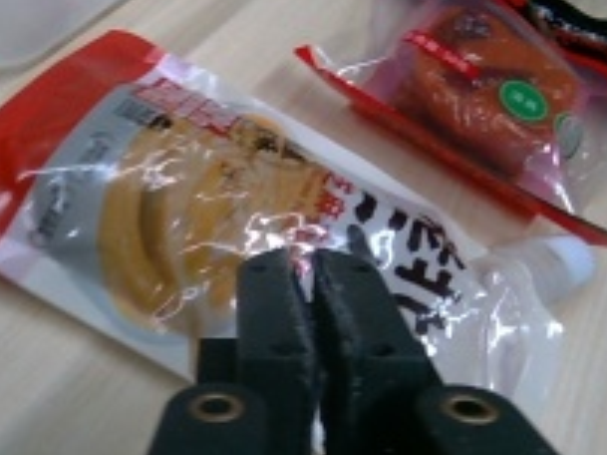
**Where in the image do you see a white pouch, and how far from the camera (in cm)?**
(210,211), 16.1 centimetres

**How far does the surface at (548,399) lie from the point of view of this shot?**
Roughly 18.4 centimetres

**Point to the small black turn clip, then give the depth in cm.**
Not found

